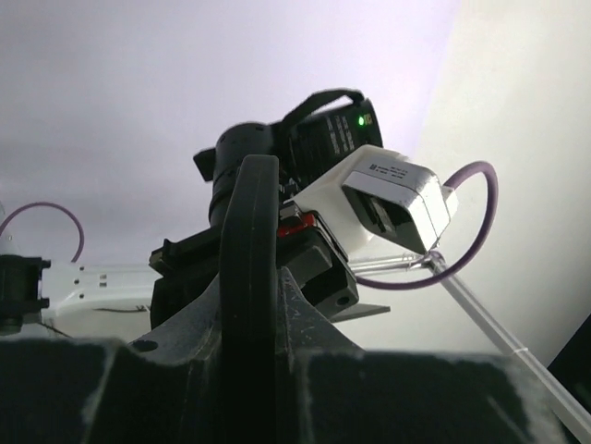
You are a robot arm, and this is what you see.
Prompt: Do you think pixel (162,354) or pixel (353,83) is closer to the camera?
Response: Pixel (162,354).

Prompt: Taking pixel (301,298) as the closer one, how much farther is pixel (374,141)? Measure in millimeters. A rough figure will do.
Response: About 157mm.

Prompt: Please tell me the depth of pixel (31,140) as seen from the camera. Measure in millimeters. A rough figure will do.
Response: About 638mm.

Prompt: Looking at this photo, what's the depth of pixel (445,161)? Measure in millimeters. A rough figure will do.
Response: About 1031mm.

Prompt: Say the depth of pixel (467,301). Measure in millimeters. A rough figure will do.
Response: About 874mm.

